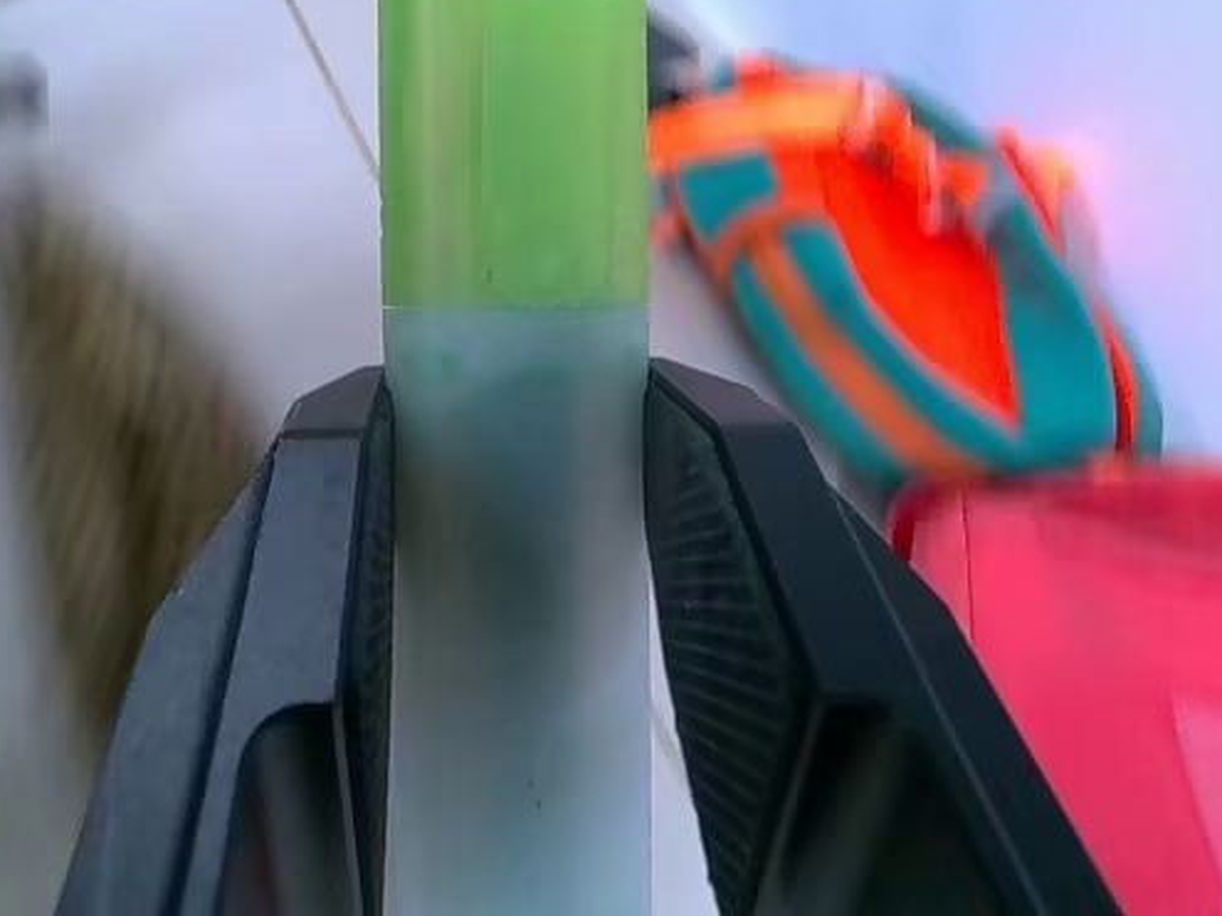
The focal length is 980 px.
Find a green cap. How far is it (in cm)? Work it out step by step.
Position in the image: (512, 129)
Opposite edges: (378, 120), (645, 120)
Span in pixels = 645 - 378 = 267 px
Physical span ≈ 2.5 cm
Depth = focal length × physical span / span in pixels = 980 × 2.5 / 267 = 9.2 cm
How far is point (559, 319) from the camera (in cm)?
9.0
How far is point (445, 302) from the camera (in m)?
0.09
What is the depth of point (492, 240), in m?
0.09
